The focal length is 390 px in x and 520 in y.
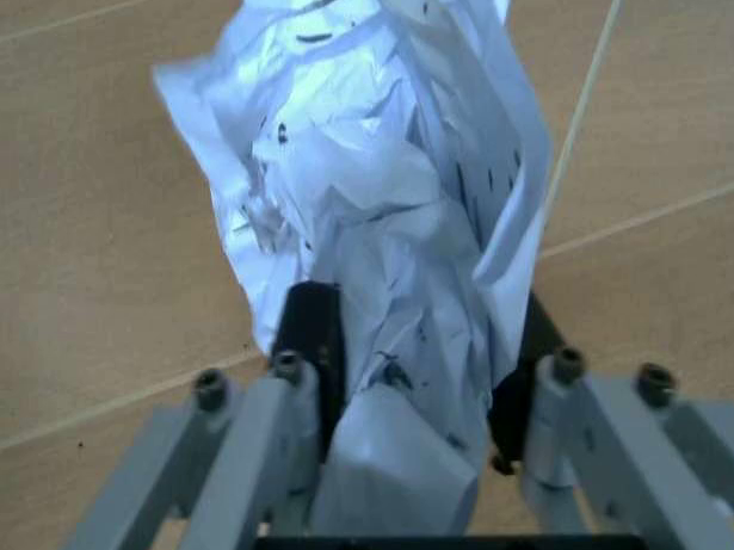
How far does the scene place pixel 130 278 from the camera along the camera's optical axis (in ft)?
0.493

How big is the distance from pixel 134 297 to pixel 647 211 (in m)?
0.208

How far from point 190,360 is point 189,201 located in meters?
0.050

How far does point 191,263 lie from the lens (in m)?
0.152

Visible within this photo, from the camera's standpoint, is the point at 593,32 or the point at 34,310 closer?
the point at 34,310

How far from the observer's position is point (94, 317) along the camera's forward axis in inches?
5.77

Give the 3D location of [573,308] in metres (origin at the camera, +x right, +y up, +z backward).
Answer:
(0.079, -0.010, -0.149)

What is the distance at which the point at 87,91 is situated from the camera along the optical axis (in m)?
0.171

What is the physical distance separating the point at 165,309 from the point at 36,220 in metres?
0.064

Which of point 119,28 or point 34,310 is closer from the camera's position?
point 34,310

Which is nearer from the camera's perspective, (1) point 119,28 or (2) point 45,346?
(2) point 45,346

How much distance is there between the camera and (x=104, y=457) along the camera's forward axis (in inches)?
5.33

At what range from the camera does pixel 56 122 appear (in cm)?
16.7

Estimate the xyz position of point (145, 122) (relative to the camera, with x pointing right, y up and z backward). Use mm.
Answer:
(-98, 50, -167)

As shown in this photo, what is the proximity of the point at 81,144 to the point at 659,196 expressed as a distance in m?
0.246

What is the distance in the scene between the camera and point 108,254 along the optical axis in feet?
0.500

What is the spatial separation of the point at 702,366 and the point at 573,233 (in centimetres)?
5.8

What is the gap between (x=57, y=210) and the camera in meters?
0.157

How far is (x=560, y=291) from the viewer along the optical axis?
0.150 m

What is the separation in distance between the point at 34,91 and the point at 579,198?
0.794 ft

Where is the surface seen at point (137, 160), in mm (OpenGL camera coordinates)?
(-98, 37, -162)
